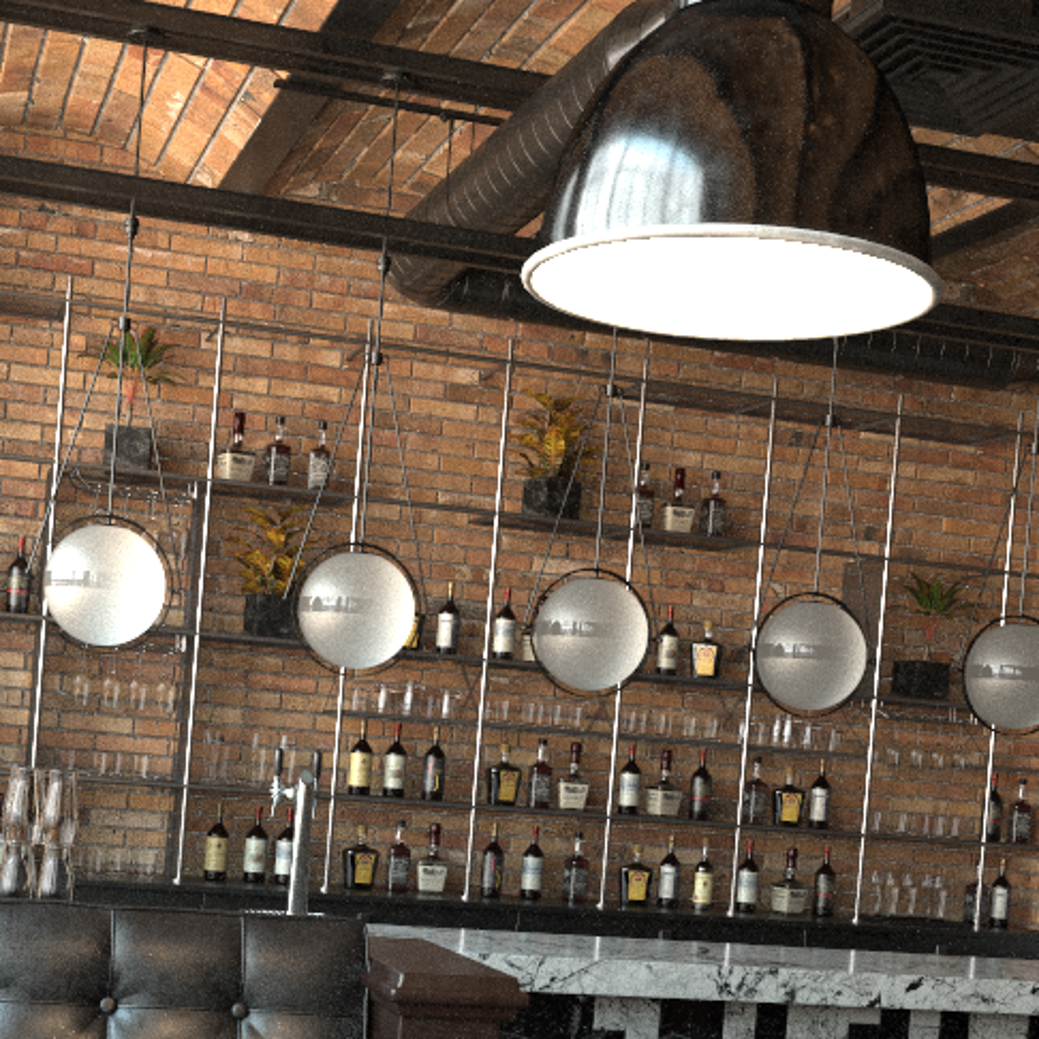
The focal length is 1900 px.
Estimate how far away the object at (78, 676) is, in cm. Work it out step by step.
Edges: (79, 649), (76, 703)
Real size ≈ 20.3 cm
Size in the image = sqrt((79 - 76)^2 + (703 - 649)^2) = 54 px
Depth = focal length * real size / size in the image = 1900 * 20.3 / 54 = 714.3 cm
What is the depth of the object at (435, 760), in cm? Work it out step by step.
Edges: (438, 727), (434, 801)
Real size ≈ 29.5 cm
Size in the image = sqrt((438 - 434)^2 + (801 - 727)^2) = 74 px
Depth = focal length * real size / size in the image = 1900 * 29.5 / 74 = 757.4 cm
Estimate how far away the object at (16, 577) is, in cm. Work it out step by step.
Edges: (22, 541), (14, 613)
Real size ≈ 26.8 cm
Size in the image = sqrt((22 - 14)^2 + (613 - 541)^2) = 72 px
Depth = focal length * real size / size in the image = 1900 * 26.8 / 72 = 707.2 cm
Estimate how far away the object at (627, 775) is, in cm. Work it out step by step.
Edges: (633, 745), (630, 815)
Real size ≈ 28.6 cm
Size in the image = sqrt((633 - 630)^2 + (815 - 745)^2) = 70 px
Depth = focal length * real size / size in the image = 1900 * 28.6 / 70 = 776.3 cm
